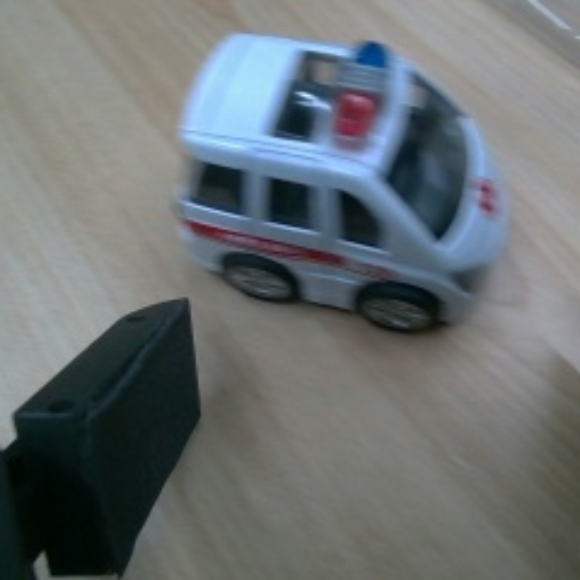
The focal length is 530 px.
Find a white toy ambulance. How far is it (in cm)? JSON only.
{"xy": [339, 182], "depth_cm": 8.3}
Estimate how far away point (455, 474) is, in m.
0.096
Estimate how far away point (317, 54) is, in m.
0.093
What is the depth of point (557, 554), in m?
0.090
